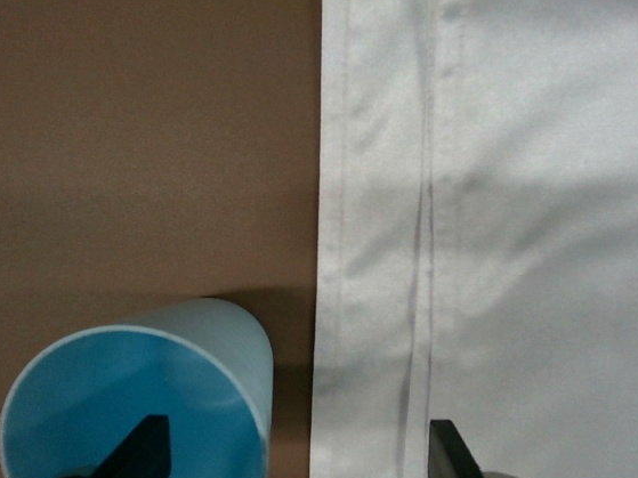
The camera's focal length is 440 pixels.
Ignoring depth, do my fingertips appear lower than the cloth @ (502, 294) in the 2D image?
Yes.
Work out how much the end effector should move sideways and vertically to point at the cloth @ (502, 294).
Right by 9 cm, up by 5 cm.
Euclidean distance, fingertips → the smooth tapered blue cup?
6 cm.
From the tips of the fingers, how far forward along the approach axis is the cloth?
4 cm.
